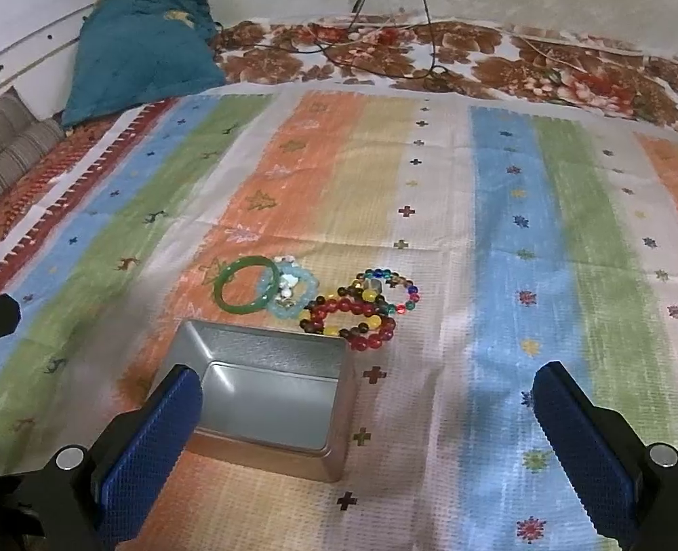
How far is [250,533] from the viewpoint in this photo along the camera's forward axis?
10.32 inches

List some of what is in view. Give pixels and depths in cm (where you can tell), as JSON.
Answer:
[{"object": "empty silver metal tin", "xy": [268, 405], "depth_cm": 33.5}, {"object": "pale blue bead bracelet", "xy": [289, 291]}, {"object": "green bangle", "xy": [249, 283]}, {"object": "floral bedspread", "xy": [511, 59], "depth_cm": 79.8}]

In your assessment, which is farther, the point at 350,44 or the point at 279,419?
the point at 350,44

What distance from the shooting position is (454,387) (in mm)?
337

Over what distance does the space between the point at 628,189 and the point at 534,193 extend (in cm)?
17.4

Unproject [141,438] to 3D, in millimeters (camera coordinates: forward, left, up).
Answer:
(80, 44, -36)

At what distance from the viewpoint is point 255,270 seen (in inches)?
17.82

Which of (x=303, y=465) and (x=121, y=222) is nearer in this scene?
(x=303, y=465)

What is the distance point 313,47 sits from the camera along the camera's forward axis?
35.52 inches

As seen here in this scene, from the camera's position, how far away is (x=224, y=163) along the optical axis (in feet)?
2.010

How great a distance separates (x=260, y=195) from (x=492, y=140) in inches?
14.64

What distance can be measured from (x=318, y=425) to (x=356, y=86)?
0.676 m

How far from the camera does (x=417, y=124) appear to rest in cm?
65.2

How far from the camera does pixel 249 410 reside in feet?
1.091

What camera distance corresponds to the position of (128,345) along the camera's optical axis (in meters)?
0.383

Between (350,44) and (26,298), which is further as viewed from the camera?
(350,44)

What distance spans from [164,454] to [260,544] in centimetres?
22.5

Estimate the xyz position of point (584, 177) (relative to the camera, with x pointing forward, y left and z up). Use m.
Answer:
(0.535, -0.366, 0.145)
